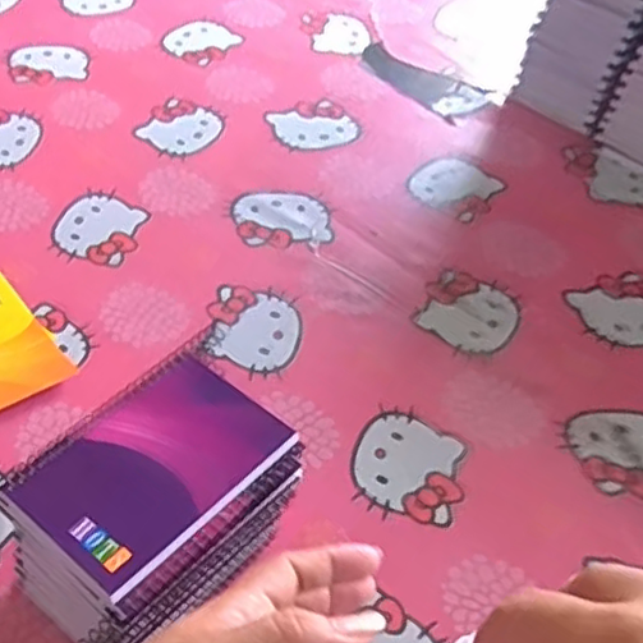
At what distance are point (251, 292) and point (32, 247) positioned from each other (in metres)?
0.182

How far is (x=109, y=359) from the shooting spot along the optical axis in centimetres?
56.5

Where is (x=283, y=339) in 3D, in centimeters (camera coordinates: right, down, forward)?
(-3.1, 1.5, 61.1)

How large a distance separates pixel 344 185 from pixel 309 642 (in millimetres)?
556

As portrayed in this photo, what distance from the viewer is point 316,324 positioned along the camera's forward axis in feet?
2.063

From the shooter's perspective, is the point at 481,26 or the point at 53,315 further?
the point at 481,26

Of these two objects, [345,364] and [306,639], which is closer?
[306,639]

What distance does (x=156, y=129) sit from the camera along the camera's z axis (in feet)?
2.534

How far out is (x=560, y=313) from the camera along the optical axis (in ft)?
2.231

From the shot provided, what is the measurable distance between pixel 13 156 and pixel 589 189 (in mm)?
515

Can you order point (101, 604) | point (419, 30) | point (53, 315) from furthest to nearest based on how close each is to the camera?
point (419, 30) → point (53, 315) → point (101, 604)

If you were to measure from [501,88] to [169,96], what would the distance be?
33.0 centimetres

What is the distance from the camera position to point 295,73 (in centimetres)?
86.1

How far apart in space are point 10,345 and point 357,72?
19.20 inches

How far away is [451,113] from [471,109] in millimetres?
23

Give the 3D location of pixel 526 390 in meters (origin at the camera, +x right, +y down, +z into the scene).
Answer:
(0.142, 0.054, 0.617)

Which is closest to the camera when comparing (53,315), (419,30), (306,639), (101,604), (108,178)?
(306,639)

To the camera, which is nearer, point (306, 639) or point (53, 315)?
point (306, 639)

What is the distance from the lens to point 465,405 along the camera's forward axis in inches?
23.47

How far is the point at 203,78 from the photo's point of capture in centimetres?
84.3

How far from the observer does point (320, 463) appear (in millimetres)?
535

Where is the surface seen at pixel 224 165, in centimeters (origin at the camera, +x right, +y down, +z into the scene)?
(-9.1, -13.7, 74.8)

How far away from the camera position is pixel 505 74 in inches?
36.43
